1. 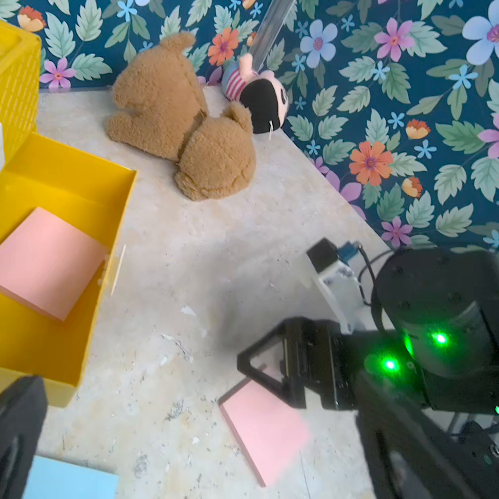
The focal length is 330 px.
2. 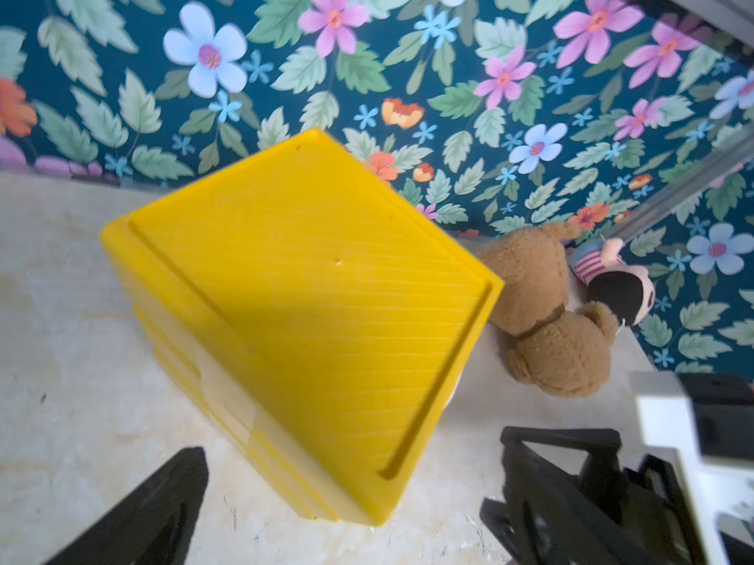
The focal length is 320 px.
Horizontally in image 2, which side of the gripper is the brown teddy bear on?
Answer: right
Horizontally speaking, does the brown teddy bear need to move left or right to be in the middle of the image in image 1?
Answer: right
